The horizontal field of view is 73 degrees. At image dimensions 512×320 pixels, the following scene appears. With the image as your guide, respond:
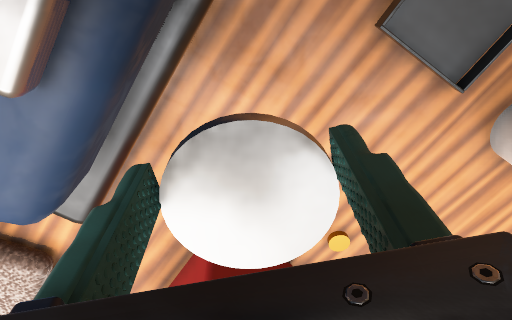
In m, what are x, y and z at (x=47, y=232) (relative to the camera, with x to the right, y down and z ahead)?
(-0.246, 0.085, 0.405)

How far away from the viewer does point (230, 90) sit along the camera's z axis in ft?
1.08

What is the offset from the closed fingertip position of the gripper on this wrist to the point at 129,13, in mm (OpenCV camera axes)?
(-59, -77, 23)

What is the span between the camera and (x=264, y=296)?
60 mm

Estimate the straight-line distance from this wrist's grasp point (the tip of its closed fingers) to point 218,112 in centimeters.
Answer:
19.6

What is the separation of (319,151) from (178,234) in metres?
0.08

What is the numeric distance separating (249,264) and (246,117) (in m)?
0.08

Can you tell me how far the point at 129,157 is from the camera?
1.183ft

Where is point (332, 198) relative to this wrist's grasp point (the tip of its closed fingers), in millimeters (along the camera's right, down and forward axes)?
(40, 15, 0)

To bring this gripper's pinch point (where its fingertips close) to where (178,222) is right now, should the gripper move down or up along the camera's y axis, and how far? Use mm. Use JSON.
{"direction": "down", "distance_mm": 27}

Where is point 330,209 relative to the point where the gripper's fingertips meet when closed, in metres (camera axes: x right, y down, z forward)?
(0.040, 0.021, 0.003)

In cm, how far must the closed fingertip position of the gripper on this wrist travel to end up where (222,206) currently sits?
2.1

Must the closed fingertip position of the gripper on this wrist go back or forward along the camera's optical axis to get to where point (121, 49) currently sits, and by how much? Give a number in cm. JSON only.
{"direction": "forward", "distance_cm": 3.5}

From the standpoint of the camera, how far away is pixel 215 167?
144 mm

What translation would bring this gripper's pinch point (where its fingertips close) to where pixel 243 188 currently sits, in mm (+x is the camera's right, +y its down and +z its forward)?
(1, 10, -3)

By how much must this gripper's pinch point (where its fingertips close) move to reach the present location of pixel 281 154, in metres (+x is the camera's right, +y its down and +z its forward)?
(0.017, -0.004, -0.011)

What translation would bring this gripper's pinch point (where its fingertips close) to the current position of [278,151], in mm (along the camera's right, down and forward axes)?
(15, -5, -11)

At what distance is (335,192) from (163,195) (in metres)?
0.08

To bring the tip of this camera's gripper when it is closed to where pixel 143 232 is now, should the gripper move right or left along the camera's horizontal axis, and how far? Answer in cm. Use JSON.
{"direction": "left", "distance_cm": 3.7}

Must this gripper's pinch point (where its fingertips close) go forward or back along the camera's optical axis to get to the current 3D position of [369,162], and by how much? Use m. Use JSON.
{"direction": "back", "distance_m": 0.039}
